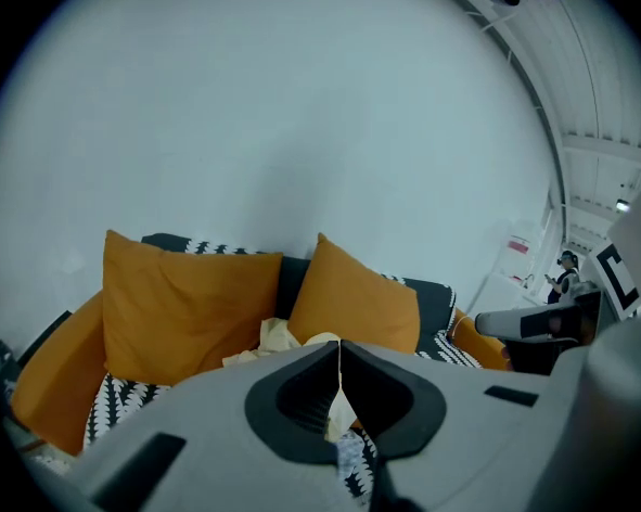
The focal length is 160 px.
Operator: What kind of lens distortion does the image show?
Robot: Wide-angle fisheye distortion, with dark corners
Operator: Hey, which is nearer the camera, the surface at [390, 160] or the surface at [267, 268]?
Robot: the surface at [267, 268]
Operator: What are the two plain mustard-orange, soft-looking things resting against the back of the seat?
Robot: Cushions
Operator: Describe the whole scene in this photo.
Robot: A sofa with two mustard-orange cushions and a black-and-white patterned cover stands against a plain pale wall. Pale, crumpled fabric lies between the cushions, and the gripper in the foreground seems to be holding a piece of pale material. On the right, a person stands in the background of a white room with a beamed ceiling.
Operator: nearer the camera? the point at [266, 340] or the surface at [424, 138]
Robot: the point at [266, 340]
